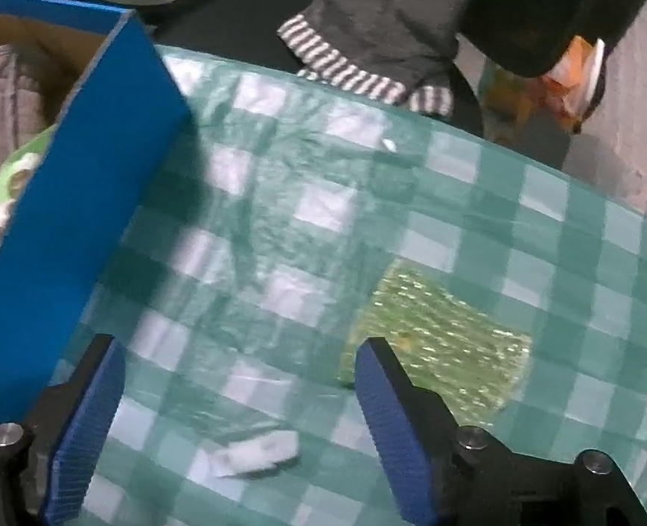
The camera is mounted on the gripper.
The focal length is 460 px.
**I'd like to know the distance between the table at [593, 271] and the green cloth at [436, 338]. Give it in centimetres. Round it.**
Around 13 centimetres, point to point.

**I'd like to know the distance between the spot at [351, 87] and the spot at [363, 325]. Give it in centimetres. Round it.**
Around 37 centimetres, point to point.

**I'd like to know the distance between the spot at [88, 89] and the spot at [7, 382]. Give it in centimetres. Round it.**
Around 18 centimetres, point to point.

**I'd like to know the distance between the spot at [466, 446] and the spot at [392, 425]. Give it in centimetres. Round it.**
Around 2 centimetres, point to point.

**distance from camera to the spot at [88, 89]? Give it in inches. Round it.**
Close to 8 inches.

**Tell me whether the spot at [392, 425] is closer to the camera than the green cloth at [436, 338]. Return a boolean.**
True

